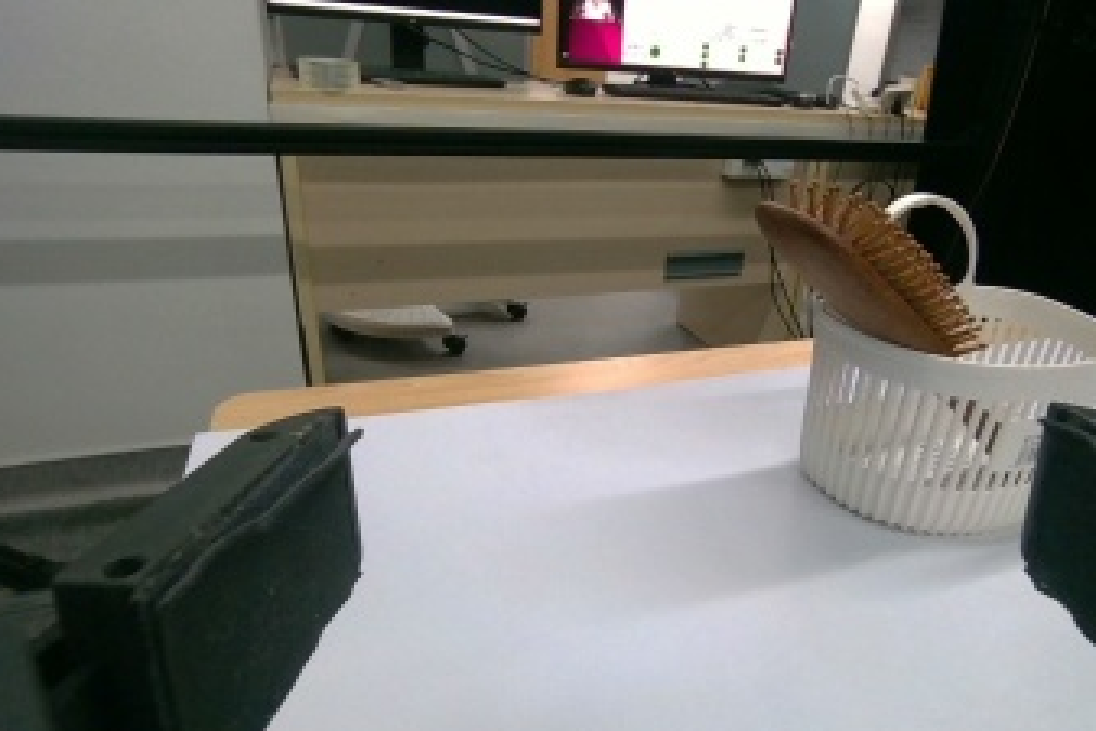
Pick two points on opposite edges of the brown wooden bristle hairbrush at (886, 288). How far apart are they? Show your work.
Real span ≈ 10.6 cm
Edge pixels: (793, 195), (954, 355)
Span in the image = √((954 − 793)² + (355 − 195)²) = 227 px
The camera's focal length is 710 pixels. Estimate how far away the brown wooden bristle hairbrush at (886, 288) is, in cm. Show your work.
Distance = focal length × real span ÷ span in the image = 710 × 10.6 ÷ 227 = 33.2 cm
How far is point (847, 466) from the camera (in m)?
0.370
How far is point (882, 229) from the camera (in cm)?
31.3
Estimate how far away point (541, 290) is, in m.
1.574
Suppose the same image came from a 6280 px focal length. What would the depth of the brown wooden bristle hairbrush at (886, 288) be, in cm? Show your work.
Distance = focal length × real span ÷ span in the image = 6280 × 10.6 ÷ 227 = 293.3 cm
